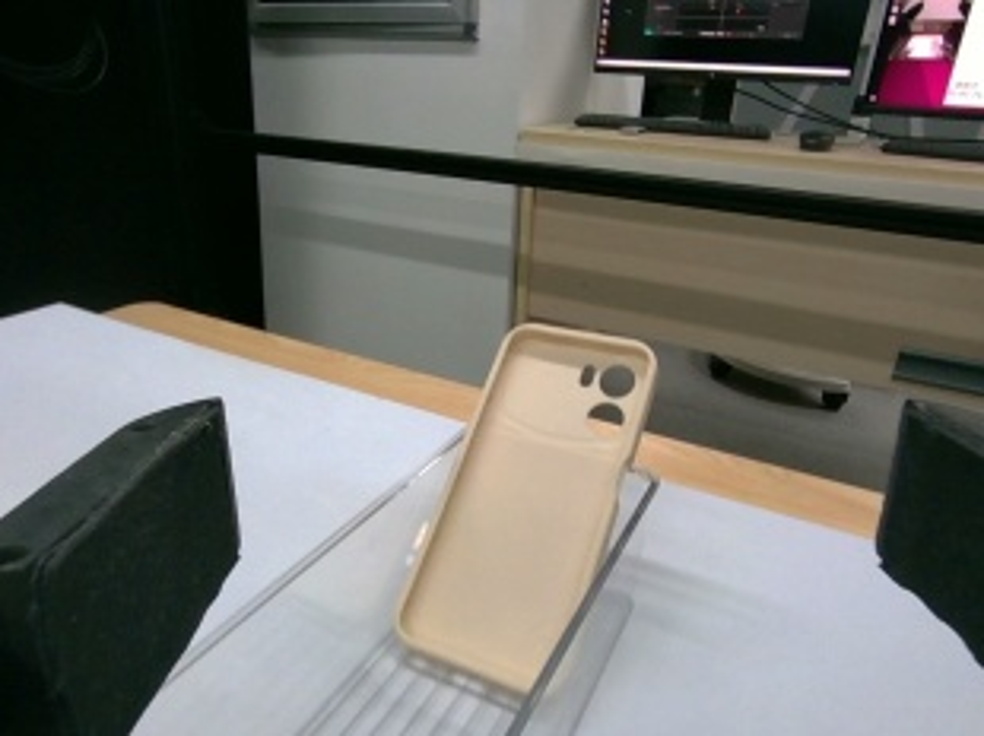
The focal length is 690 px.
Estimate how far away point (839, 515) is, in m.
0.449
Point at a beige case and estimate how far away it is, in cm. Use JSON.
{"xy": [515, 544], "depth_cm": 31.0}
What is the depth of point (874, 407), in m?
1.953
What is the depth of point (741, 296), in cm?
139.3
